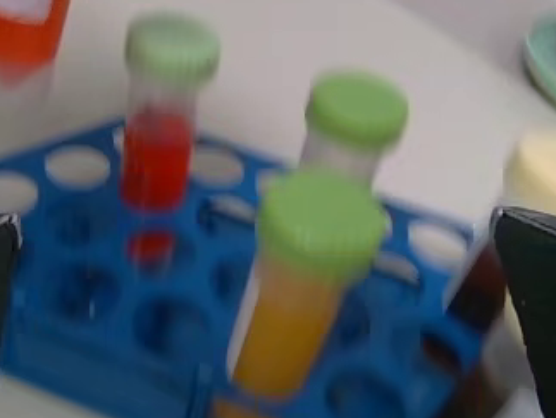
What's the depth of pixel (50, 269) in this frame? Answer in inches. 9.1in
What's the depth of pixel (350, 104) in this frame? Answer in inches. 8.7in
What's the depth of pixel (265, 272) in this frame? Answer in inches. 7.1in
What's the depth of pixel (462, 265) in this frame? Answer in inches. 10.1in
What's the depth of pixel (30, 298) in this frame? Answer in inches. 8.7in
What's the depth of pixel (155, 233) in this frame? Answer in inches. 10.0in
